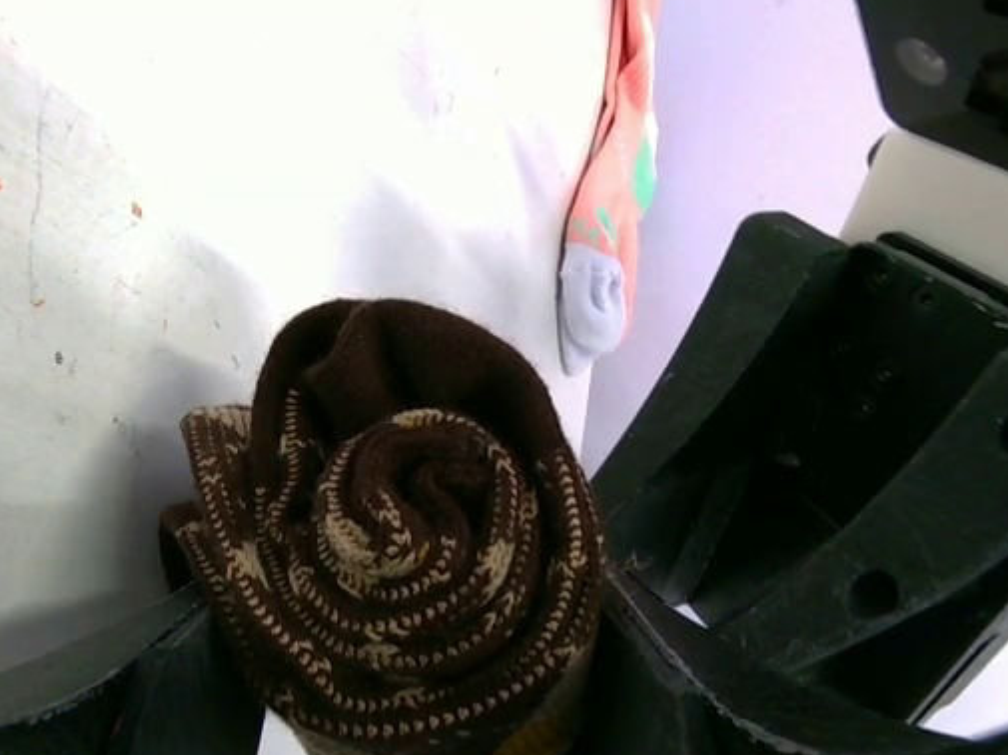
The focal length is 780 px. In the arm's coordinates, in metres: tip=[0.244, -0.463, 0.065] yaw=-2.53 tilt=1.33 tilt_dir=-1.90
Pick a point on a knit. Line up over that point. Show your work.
Knit: at (388, 534)
Going straight down, the gripper lands at: (427, 561)
Error right in the picture ≈ -0.047 m
Error up in the picture ≈ 0.024 m
Picture right, in the arm's axes = (cos(yaw), sin(yaw)) = (cos(-2.53), sin(-2.53)) = (-0.819, -0.574)
Picture up, in the arm's axes = (-sin(yaw), cos(yaw)) = (0.574, -0.819)
Move = error right * picture right + error up * picture up = -0.047 * (-0.819, -0.574) + 0.024 * (0.574, -0.819) = (0.052, 0.007) m
New position = tip + move = (0.244, -0.463) + (0.052, 0.007) = (0.296, -0.456) m
Length of the move = sqrt(0.052^2 + 0.007^2) = 0.052 m
Lined up to begin with (within 0.02 m)? 0.052 >= 0.02, so no
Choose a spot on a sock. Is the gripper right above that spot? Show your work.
Sock: at (617, 182)
Going straight down, the gripper lands at: (427, 561)
Error right in the picture ≈ 0.385 m
Error up in the picture ≈ 0.099 m
Picture right, in the arm's axes = (cos(yaw), sin(yaw)) = (cos(-2.53), sin(-2.53)) = (-0.819, -0.574)
Picture up, in the arm's axes = (-sin(yaw), cos(yaw)) = (0.574, -0.819)
Move = error right * picture right + error up * picture up = 0.385 * (-0.819, -0.574) + 0.099 * (0.574, -0.819) = (-0.258, -0.302) m
New position = tip + move = (0.244, -0.463) + (-0.258, -0.302) = (-0.014, -0.765) m
Length of the move = sqrt((-0.258)^2 + (-0.302)^2) = 0.397 m
Lined up (within 0.02 m)? 0.397 >= 0.02, so no
